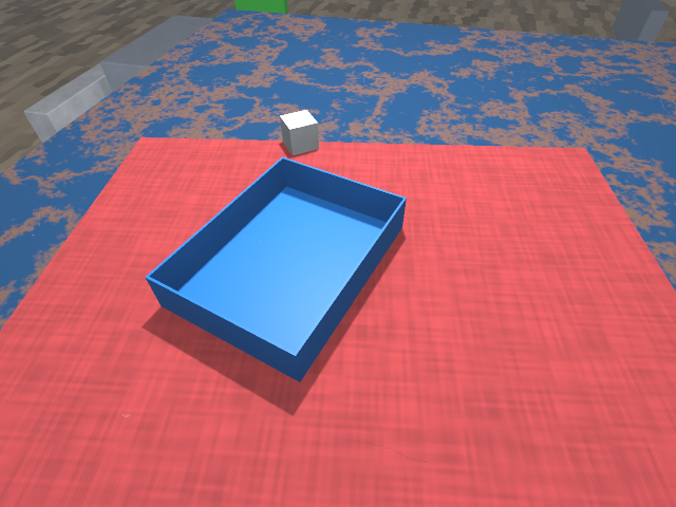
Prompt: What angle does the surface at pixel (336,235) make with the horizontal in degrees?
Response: 0

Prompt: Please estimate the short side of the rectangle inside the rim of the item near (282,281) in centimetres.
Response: 10.6

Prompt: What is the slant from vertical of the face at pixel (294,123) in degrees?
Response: 89

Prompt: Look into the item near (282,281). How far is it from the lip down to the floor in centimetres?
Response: 2.9

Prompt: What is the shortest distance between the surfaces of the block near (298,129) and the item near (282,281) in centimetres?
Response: 4.7

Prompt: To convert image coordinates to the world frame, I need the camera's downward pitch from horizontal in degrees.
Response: 47

